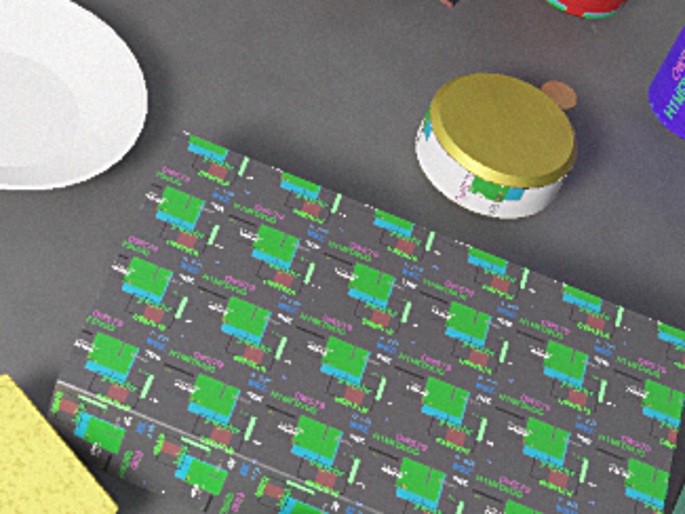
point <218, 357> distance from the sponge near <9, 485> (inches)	4.6
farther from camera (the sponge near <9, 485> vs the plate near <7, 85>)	plate
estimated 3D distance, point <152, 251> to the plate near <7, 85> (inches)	6.7
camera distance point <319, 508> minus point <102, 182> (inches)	-5.5
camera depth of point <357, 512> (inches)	35.1
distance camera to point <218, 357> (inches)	36.1
